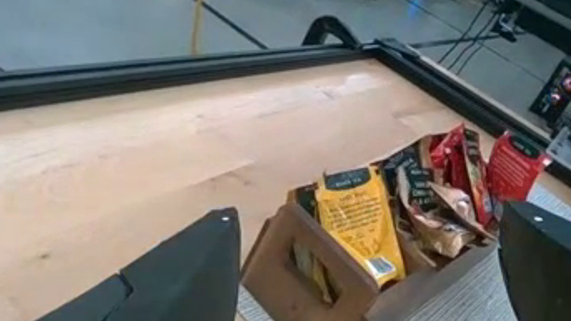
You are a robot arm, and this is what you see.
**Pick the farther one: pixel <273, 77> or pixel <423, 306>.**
Pixel <273, 77>.

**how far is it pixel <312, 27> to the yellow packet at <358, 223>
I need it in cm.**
52.2 centimetres.

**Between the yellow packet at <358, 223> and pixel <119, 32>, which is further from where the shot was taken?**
Pixel <119, 32>.

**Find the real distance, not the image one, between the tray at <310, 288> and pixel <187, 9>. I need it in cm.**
305.7 centimetres.

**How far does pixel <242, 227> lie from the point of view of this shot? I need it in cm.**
36.6 centimetres.

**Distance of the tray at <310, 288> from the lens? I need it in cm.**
28.9 centimetres.

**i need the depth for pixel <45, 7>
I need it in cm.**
244.1 centimetres.

